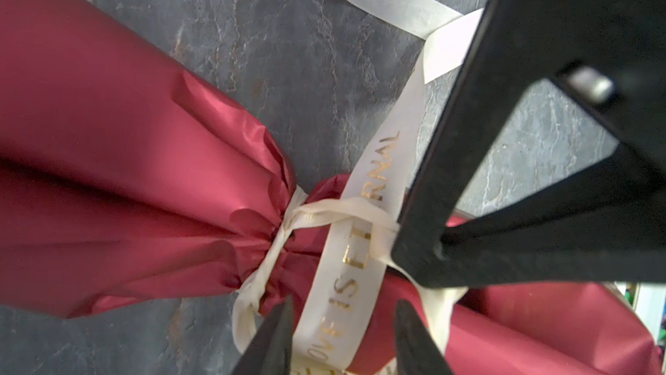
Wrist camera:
### Going by the picture from the wrist, should the gripper shift up or shift down to point at the red paper near column 100, row 188?
A. down
B. up
B

### Which direction and how far sideways to align the fingertips with the red paper near column 100, row 188?
A. left by 8 cm
B. right by 8 cm
A

### how far till the fingertips are even with the red paper near column 100, row 188
No need to be exact.
3 cm

### Straight-line distance, gripper fingertips to the cream printed ribbon? No need to be exact.
2 cm

